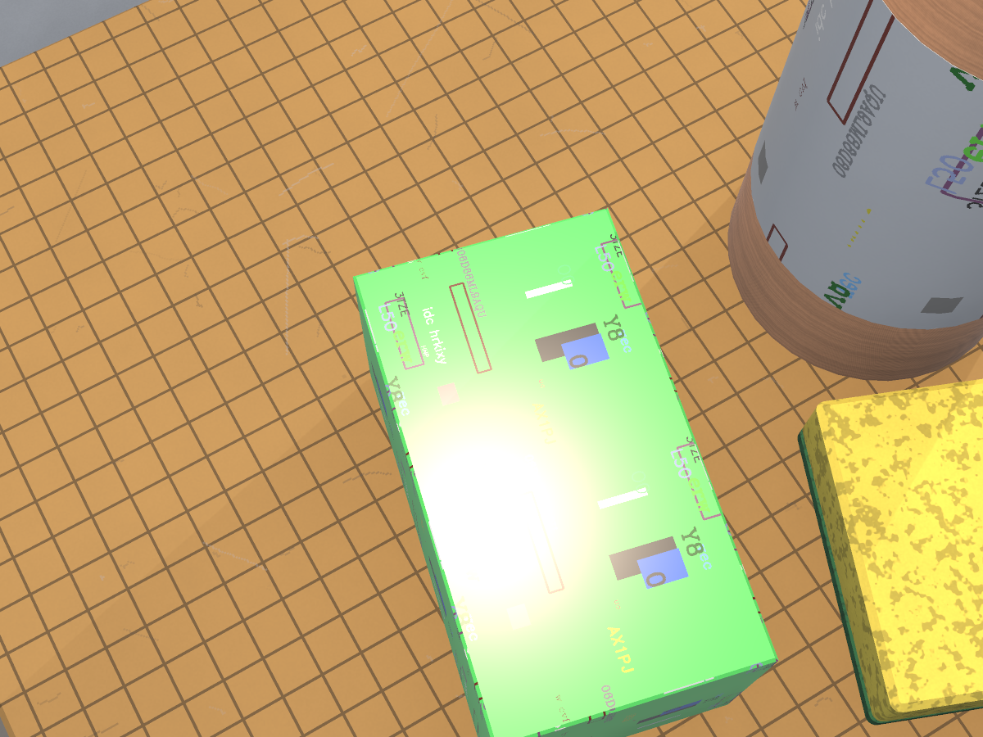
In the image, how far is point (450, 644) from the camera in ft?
1.281

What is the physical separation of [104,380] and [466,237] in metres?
0.119

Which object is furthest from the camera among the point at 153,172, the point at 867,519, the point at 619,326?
the point at 153,172

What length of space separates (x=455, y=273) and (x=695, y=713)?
138mm

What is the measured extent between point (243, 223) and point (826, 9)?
201mm

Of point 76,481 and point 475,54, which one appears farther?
point 475,54

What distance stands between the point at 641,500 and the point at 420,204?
14.9 centimetres

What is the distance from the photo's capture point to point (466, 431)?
13.57 inches

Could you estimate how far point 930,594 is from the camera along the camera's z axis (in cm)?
37.6

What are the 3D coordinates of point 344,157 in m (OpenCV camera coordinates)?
(-0.047, -0.068, 0.454)

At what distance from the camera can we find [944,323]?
38.8 cm

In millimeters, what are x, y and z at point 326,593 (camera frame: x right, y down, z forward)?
(-47, 64, 402)

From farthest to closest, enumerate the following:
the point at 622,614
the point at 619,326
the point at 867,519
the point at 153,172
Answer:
the point at 153,172, the point at 867,519, the point at 619,326, the point at 622,614

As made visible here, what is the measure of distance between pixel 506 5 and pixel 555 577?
0.224m

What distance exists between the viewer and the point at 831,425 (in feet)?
1.289

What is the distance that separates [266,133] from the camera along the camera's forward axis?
1.497 ft

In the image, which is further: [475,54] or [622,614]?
[475,54]

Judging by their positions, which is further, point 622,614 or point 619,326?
point 619,326

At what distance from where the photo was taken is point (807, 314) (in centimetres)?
40.6

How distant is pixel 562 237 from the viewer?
1.196 ft

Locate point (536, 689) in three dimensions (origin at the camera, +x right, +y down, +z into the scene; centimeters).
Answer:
(1.0, 7.3, 32.2)

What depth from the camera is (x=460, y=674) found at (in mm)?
382

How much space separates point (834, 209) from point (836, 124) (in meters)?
0.029
